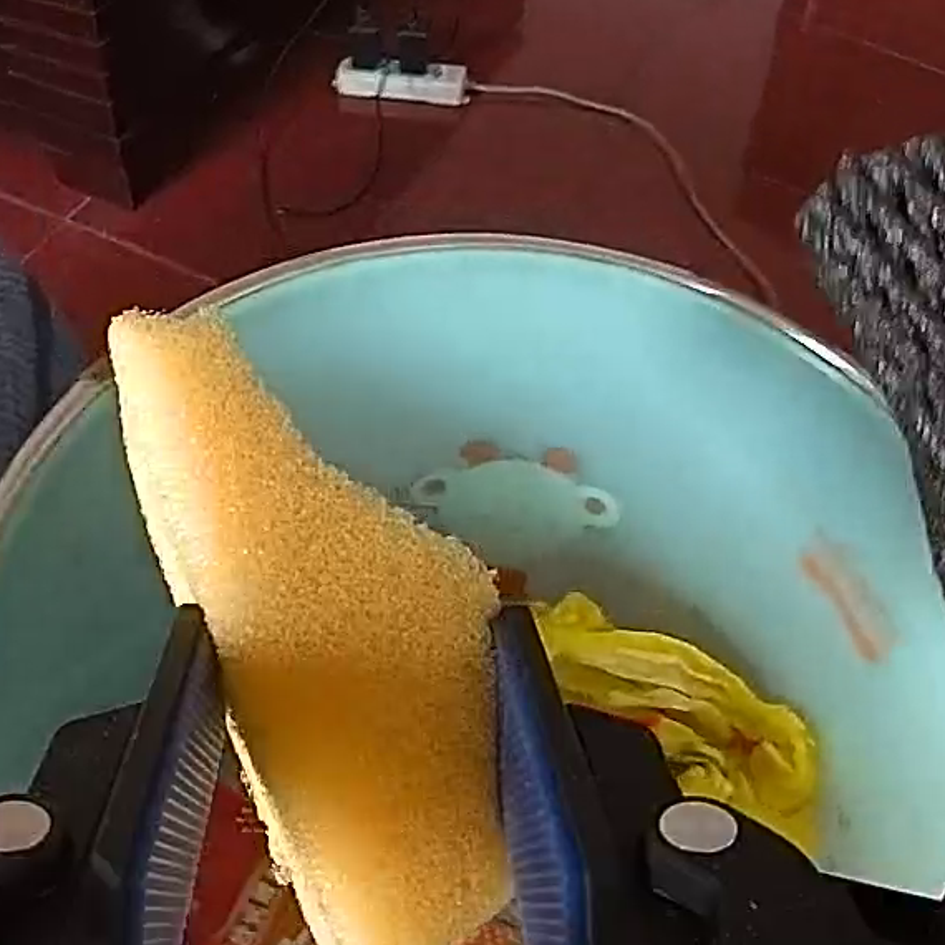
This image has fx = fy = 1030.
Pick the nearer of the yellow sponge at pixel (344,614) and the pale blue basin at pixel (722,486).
The closer one is the yellow sponge.
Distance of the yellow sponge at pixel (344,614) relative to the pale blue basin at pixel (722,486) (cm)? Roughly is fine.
About 17cm, straight-line.
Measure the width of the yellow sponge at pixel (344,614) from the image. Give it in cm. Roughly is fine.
3cm
